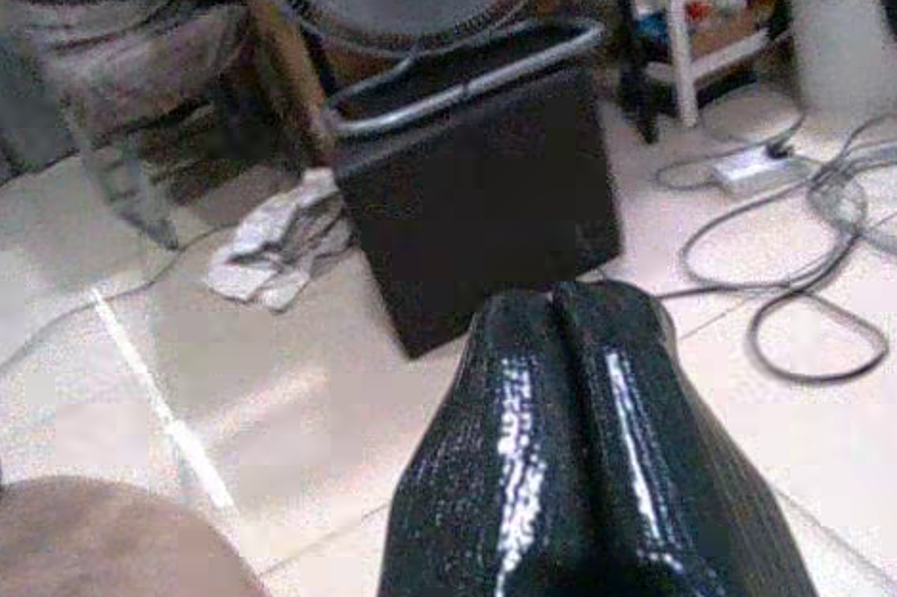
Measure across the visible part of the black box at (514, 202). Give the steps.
Real span ≈ 35.5 cm
Edges: (366, 254), (609, 170)
Span in the image = √((609 - 366)² + (254 - 170)²) = 257 px
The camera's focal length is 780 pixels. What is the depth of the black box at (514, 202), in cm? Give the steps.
Depth = focal length × real span / span in the image = 780 × 35.5 / 257 = 107.7 cm
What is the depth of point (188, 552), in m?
0.425
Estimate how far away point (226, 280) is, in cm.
136.3
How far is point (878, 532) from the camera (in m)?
0.699
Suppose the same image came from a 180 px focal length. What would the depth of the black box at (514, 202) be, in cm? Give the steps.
Depth = focal length × real span / span in the image = 180 × 35.5 / 257 = 24.9 cm
